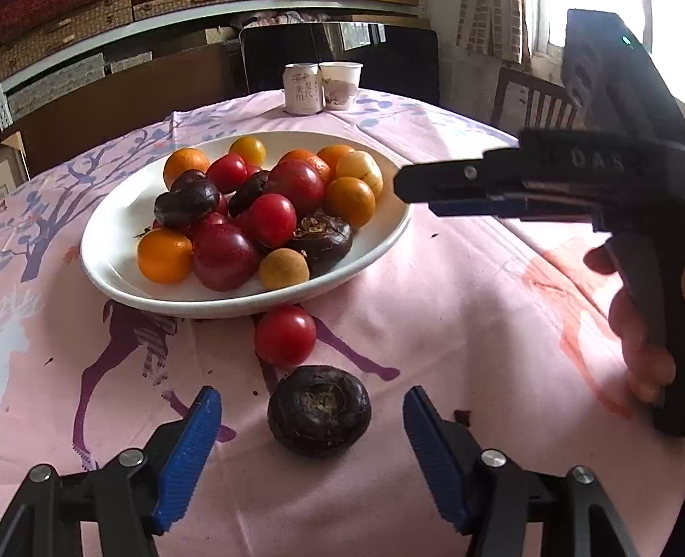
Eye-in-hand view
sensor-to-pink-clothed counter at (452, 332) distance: 18.1 cm
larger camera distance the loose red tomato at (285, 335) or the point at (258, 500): The loose red tomato at (285, 335)
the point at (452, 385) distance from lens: 15.4 cm
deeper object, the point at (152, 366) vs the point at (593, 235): The point at (593, 235)
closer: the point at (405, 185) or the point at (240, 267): The point at (405, 185)
